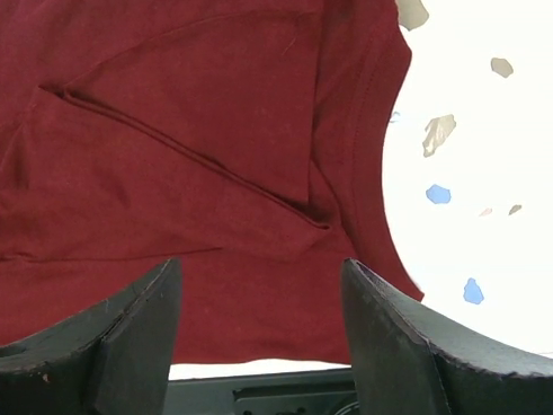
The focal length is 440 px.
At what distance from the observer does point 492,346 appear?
0.077 metres

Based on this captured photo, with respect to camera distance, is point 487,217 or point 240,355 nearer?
point 487,217

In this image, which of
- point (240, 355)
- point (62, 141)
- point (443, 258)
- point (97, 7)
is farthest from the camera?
point (240, 355)

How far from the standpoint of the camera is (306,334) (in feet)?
0.977

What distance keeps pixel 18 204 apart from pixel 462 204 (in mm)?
274

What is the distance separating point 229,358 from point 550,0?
0.924 ft

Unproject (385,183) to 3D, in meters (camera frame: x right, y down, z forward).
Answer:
(0.064, -0.014, 0.263)

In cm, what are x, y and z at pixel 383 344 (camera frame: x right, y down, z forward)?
(2.3, 3.0, 9.6)

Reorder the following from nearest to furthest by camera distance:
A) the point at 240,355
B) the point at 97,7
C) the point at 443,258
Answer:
the point at 97,7, the point at 443,258, the point at 240,355

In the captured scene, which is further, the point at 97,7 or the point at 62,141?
the point at 62,141

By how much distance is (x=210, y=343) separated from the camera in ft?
1.004

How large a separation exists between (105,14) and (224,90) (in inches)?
2.73

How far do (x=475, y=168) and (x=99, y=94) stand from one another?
21.7 centimetres

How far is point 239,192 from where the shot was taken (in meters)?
0.255

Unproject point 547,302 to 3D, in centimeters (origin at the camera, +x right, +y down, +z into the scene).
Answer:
(17.6, 6.2, 28.9)

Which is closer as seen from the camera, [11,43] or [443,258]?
[11,43]

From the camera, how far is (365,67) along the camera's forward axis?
232 mm

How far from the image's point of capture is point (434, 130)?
0.250 metres

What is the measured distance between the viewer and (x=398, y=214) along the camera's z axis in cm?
27.1

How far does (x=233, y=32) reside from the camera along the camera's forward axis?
0.741 feet

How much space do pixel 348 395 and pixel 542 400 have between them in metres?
0.293

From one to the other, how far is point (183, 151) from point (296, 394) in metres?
0.194

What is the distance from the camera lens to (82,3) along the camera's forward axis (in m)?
0.214
